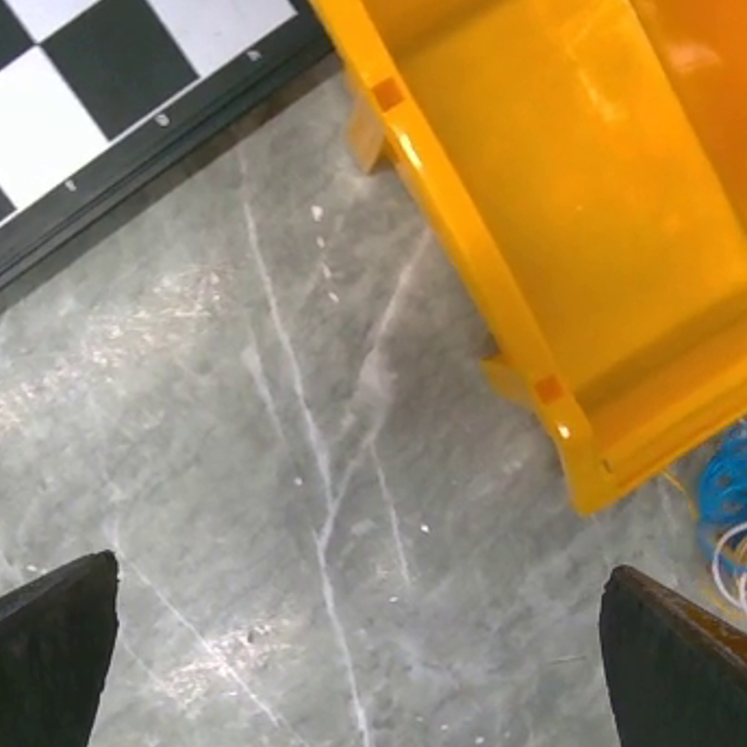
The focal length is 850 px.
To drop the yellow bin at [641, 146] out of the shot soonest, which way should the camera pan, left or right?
left
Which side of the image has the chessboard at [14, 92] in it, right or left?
left
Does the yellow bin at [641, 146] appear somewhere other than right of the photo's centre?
no
